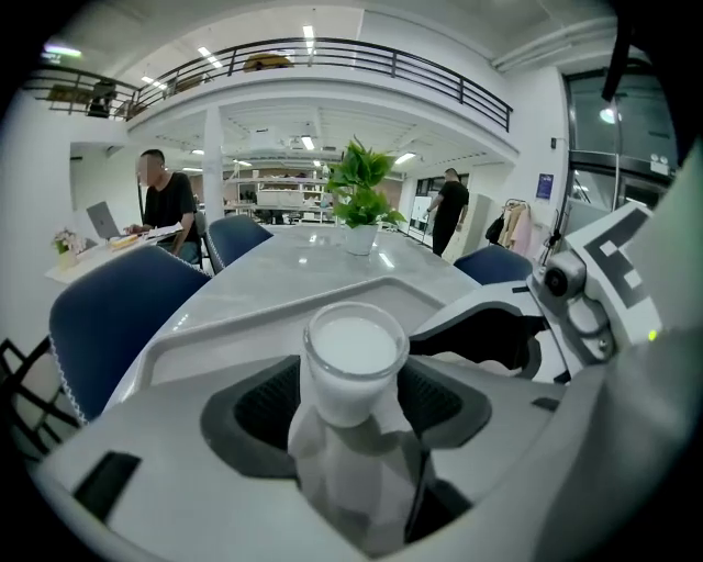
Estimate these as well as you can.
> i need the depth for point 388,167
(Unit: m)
0.36 m.
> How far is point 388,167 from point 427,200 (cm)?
551 cm.
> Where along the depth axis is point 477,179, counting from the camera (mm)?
3196 mm.
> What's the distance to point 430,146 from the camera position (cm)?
323 cm.
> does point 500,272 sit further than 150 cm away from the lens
No.
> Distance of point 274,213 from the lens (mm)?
3656 mm.
